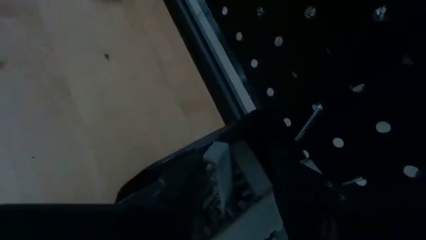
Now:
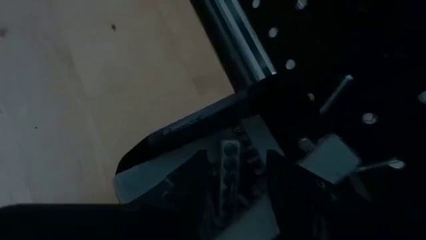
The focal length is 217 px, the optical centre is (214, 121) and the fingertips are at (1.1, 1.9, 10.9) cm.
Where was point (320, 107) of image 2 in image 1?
[296, 135]
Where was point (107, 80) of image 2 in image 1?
[102, 109]
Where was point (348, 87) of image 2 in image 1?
[319, 115]
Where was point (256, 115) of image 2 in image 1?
[243, 140]
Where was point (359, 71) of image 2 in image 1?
[328, 101]
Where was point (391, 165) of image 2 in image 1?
[357, 182]
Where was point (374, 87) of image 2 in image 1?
[341, 116]
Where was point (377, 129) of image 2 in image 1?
[344, 152]
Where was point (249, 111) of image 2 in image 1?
[237, 140]
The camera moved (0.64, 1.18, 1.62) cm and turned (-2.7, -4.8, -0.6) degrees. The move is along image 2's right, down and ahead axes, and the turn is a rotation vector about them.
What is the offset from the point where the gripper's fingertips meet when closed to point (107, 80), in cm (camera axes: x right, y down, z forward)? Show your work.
Match in image 1: (102, 109)
Lens distortion: small
With the camera's turn undone = (102, 109) rotated by (2.7, 4.8, 0.6) degrees = (124, 98)
Parallax in y = 98 − 80 = 18 px
Pixels from centre = 98 − 121 = -23 px
Depth = (focal length × move down − pixels from centre × move ahead) ÷ parallax = (217 × 1.18 − (-23) × 1.62) ÷ 18 = (256.06 − (-37.26)) ÷ 18 = 293.32 ÷ 18 = 16.3 cm
Right of the camera = (x − centre x) × depth ÷ focal length = (107 − 214) × 16.3 ÷ 217 = -8.0 cm
Down from the camera = (y − centre y) × depth ÷ focal length = (80 − 121) × 16.3 ÷ 217 = -3.1 cm
Offset = (right, down, depth) − fingertips = (-8.0, -3.1, 16.3) − (1.1, 1.9, 10.9) = (-9.1, -5.0, 5.4) cm
Between the fingers? no
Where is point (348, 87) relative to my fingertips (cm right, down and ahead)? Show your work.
Match in image 1: (319, 115)
Lens distortion: small
With the camera's turn undone = (319, 115) rotated by (2.7, 4.8, 0.6) degrees = (343, 105)
Parallax in y = 105 − 87 = 18 px
Pixels from centre = 105 − 121 = -16 px
Depth = (focal length × move down − pixels from centre × move ahead) ÷ parallax = (217 × 1.18 − (-16) × 1.62) ÷ 18 = (256.06 − (-25.92)) ÷ 18 = 281.98 ÷ 18 = 15.7 cm
Right of the camera = (x − centre x) × depth ÷ focal length = (348 − 214) × 15.7 ÷ 217 = 9.7 cm
Down from the camera = (y − centre y) × depth ÷ focal length = (87 − 121) × 15.7 ÷ 217 = -2.5 cm
Offset = (right, down, depth) − fingertips = (9.7, -2.5, 15.7) − (1.1, 1.9, 10.9) = (8.6, -4.4, 4.8) cm
Between the fingers? no
